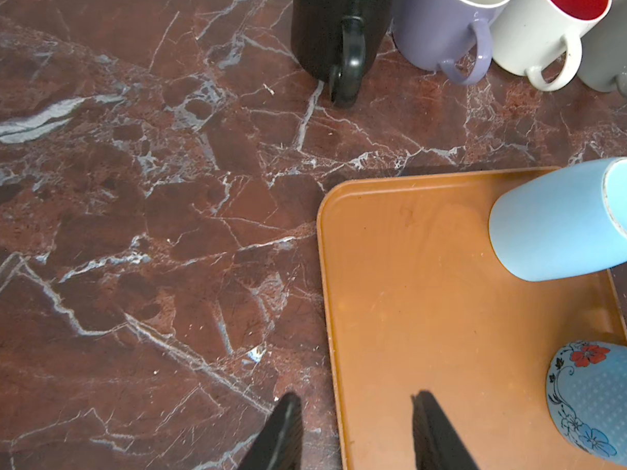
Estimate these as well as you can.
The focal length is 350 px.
pixel column 249, row 107 depth from viewpoint	299mm
pixel column 309, row 397 depth	264mm
viewer distance to pixel column 335, row 447	259mm
depth of pixel column 485, row 434	267mm
distance from camera to pixel column 407, row 177	289mm
d(pixel column 335, row 447, pixel column 407, row 177)	202mm
sensor-to-pixel column 516, row 349 distance	282mm
